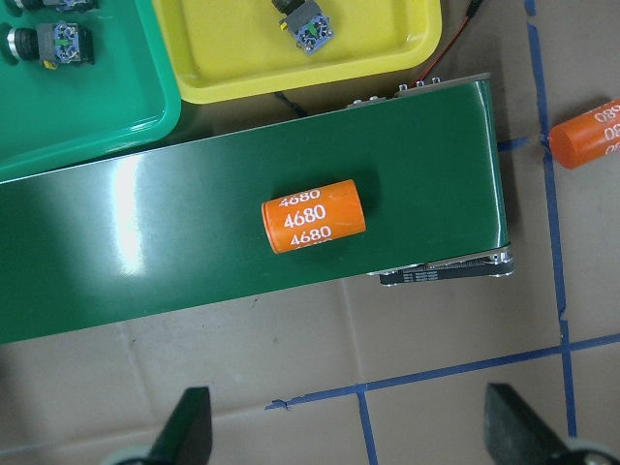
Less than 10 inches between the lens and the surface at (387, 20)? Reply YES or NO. NO
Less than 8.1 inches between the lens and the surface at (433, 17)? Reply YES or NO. NO
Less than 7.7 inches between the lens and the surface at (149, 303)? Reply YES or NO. NO
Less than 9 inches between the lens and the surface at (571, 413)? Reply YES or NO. NO
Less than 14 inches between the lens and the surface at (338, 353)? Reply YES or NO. NO
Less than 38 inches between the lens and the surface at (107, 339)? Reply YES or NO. YES
